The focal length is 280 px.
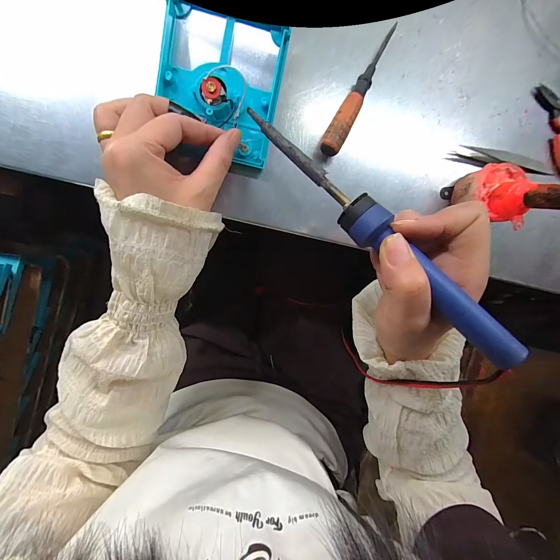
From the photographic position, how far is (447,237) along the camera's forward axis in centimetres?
16.4

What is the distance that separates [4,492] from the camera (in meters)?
0.20

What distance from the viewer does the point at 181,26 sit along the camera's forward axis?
0.740 feet

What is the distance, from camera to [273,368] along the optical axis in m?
0.42

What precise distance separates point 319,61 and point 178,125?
14.8 cm

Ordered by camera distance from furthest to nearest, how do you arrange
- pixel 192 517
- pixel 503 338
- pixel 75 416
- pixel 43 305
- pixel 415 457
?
pixel 43 305 > pixel 415 457 > pixel 75 416 > pixel 192 517 > pixel 503 338

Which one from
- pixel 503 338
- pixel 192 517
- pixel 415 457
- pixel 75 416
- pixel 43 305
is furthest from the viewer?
pixel 43 305

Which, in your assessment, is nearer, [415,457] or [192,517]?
[192,517]

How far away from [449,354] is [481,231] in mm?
93

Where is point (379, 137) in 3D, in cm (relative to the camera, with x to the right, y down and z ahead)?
(9.1, -13.0, 25.6)

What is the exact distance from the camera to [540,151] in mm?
274

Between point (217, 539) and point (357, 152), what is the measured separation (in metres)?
0.31

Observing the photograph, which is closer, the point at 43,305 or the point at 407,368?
the point at 407,368

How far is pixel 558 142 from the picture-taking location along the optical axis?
27.0 cm

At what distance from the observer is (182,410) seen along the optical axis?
36.6 centimetres

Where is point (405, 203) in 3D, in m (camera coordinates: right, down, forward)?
(0.118, -0.072, 0.264)

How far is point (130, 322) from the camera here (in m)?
0.21

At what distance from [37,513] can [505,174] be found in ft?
1.46

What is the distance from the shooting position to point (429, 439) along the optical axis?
242 millimetres

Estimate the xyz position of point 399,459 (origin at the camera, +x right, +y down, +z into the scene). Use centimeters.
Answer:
(11.9, 17.9, 27.9)

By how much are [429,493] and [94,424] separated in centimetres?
31.2
